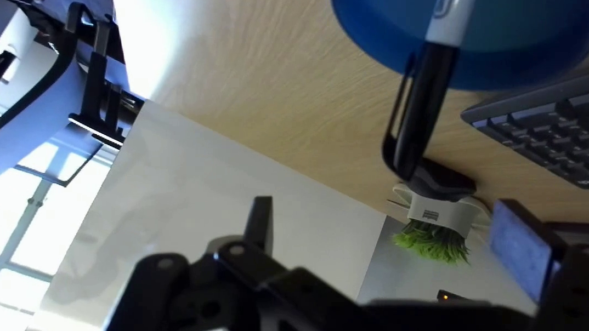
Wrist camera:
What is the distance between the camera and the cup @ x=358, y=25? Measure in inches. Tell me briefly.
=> Roughly 5.8 inches.
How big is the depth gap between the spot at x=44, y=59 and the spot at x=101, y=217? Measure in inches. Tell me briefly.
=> By about 105.9 inches.
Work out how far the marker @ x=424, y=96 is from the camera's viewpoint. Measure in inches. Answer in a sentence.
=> Its depth is about 5.8 inches.
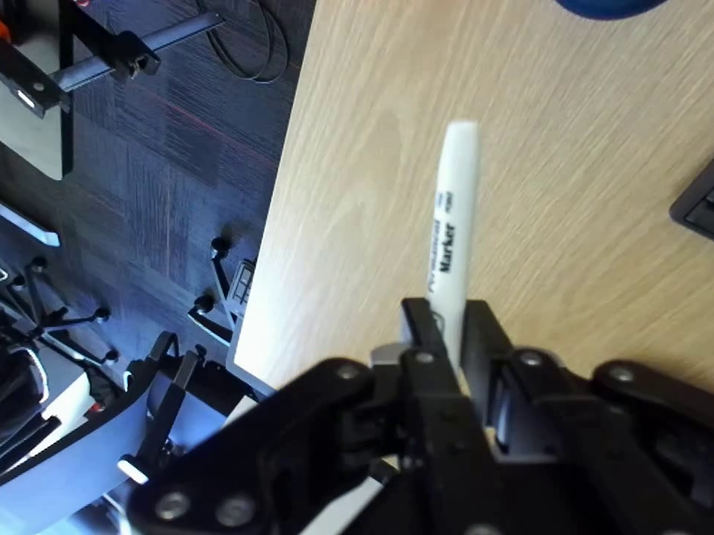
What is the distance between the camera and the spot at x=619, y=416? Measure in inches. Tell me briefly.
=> Roughly 4.0 inches.
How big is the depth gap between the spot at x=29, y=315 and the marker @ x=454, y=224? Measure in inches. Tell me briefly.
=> By about 109.6 inches.
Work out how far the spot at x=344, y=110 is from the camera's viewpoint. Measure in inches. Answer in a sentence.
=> Its depth is about 18.7 inches.
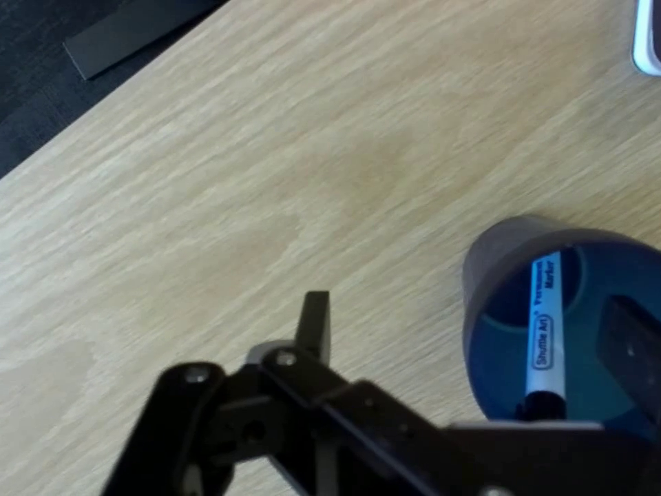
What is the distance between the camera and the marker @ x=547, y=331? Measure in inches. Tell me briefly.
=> Roughly 6.9 inches.
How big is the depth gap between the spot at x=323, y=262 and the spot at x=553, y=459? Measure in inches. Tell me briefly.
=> By about 6.4 inches.
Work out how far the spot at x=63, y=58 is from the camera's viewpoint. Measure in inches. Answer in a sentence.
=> Its depth is about 39.8 inches.
